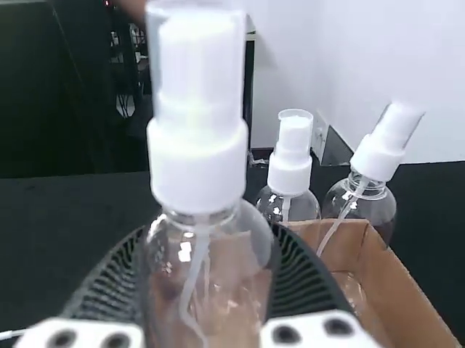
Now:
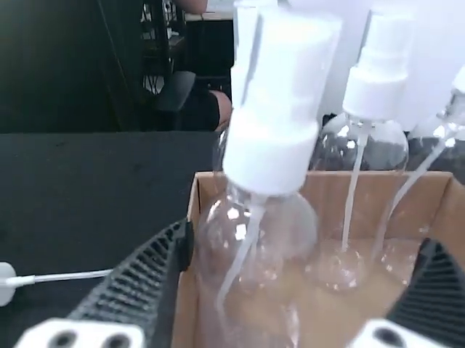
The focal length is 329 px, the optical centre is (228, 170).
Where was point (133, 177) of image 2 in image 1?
[105, 224]
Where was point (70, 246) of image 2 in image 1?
[51, 295]
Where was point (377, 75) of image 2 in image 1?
[288, 159]
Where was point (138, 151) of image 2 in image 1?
[109, 197]
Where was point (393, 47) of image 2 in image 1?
[297, 140]
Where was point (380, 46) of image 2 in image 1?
[288, 139]
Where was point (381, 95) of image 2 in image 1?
[293, 172]
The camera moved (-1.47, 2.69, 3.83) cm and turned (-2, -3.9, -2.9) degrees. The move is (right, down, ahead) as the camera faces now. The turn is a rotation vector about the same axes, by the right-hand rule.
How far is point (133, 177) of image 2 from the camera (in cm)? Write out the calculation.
Match in image 1: (105, 224)
Lens distortion: small
With the camera's turn undone = (105, 224) rotated by (2, 3.9, 2.9) degrees = (128, 206)
Shift in y = 206 − 177 = 29 px
Pixels from centre = 206 − 170 = 36 px
Depth = (focal length × move down − pixels from centre × move ahead) ÷ shift = (329 × 2.69 − 36 × 3.83) ÷ 29 = (885.01 − 137.88) ÷ 29 = 747.13 ÷ 29 = 25.8 cm
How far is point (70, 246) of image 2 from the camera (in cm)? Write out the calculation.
Match in image 1: (51, 295)
Lens distortion: small
With the camera's turn undone = (51, 295) rotated by (2, 3.9, 2.9) degrees = (75, 270)
Shift in y = 270 − 246 = 24 px
Pixels from centre = 270 − 170 = 100 px
Depth = (focal length × move down − pixels from centre × move ahead) ÷ shift = (329 × 2.69 − 100 × 3.83) ÷ 24 = (885.01 − 383) ÷ 24 = 502.01 ÷ 24 = 20.9 cm
